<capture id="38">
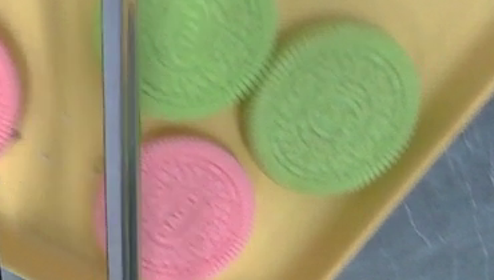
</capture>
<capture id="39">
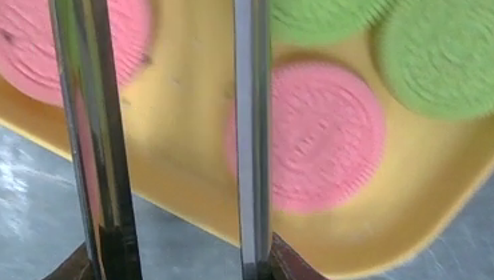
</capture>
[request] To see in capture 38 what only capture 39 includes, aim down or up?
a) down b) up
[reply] a) down
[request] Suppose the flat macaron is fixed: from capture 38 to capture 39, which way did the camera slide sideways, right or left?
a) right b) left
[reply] b) left
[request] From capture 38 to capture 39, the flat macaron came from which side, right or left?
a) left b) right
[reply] a) left
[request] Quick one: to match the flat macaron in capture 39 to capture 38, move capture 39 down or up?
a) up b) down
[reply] b) down
